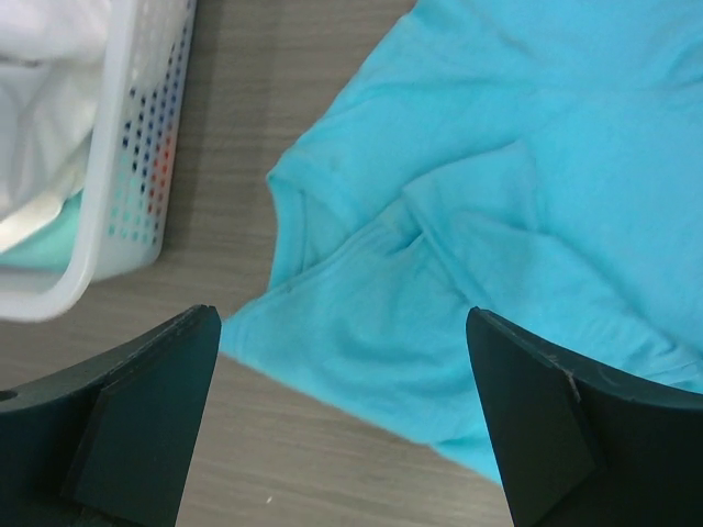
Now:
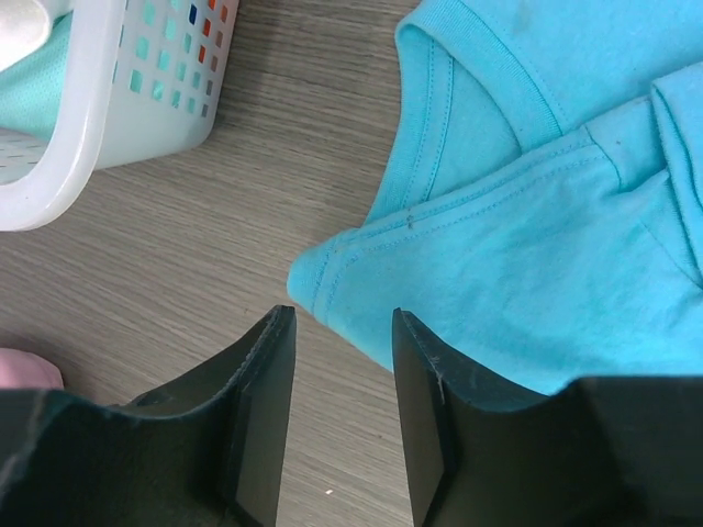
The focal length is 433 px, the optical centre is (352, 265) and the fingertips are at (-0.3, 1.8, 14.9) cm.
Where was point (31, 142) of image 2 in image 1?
[45, 273]
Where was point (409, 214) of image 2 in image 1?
[287, 284]
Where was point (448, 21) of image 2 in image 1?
[294, 170]
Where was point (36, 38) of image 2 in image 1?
[52, 214]
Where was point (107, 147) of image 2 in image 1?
[98, 267]
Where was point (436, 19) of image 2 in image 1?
[287, 170]
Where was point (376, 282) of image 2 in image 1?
[272, 329]
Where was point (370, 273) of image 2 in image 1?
[268, 324]
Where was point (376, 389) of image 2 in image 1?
[292, 409]
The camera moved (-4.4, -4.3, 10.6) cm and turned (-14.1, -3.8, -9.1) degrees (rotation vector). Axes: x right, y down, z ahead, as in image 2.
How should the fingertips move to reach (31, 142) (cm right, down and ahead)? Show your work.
Match in image 1: (45, 273)
Lens distortion: small
Without the rotation = (45, 273) rotated by (14.1, 3.8, 9.1) degrees = (86, 120)
Parallax in x = 86 - 31 = 55 px
Pixels from centre = 86 - 352 = -266 px
Depth = (focal length * move right - pixels from centre * move ahead) / parallax = (433 * (-4.4) - (-266) * 10.6) / 55 = (-1905.2 - (-2819.6)) / 55 = 914.4 / 55 = 16.6 cm
Right of the camera: about -12.5 cm
Down from the camera: about -4.8 cm
From the fingertips = (right, down, depth) - fingertips = (-12.5, -4.8, 16.6) - (-0.3, 1.8, 14.9) = (-12.2, -6.6, 1.7) cm
Would the fingertips close on that exact spot? no
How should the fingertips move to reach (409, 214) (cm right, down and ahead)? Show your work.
Match in image 1: (287, 284)
Lens distortion: small
Without the rotation = (287, 284) rotated by (14.1, 3.8, 9.1) degrees = (321, 168)
Parallax in x = 321 - 409 = -88 px
Pixels from centre = 321 - 352 = -31 px
Depth = (focal length * move right - pixels from centre * move ahead) / parallax = (433 * (-4.4) - (-31) * 10.6) / (-88) = (-1905.2 - (-328.6)) / (-88) = -1576.6 / (-88) = 17.9 cm
Right of the camera = (x - centre x) * depth / focal length = (409 - 352) * 17.9 / 433 = 2.4 cm
Down from the camera = (y - centre y) * depth / focal length = (214 - 265) * 17.9 / 433 = -2.1 cm
From the fingertips = (right, down, depth) - fingertips = (2.4, -2.1, 17.9) - (-0.3, 1.8, 14.9) = (2.7, -3.9, 3.0) cm
Would the fingertips close on that exact spot? no
